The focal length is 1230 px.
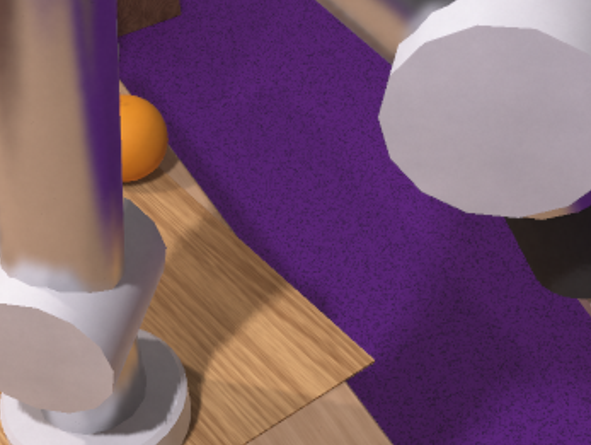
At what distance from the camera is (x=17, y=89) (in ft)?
2.044

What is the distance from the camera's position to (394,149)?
1.792 feet

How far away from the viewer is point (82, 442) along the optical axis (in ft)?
2.696

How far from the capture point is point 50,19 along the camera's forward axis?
0.594 m

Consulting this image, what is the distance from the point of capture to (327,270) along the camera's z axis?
6.585ft

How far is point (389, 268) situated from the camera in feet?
6.570

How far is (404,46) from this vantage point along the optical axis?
526mm

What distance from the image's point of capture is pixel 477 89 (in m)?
0.515

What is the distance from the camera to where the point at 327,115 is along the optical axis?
2304mm
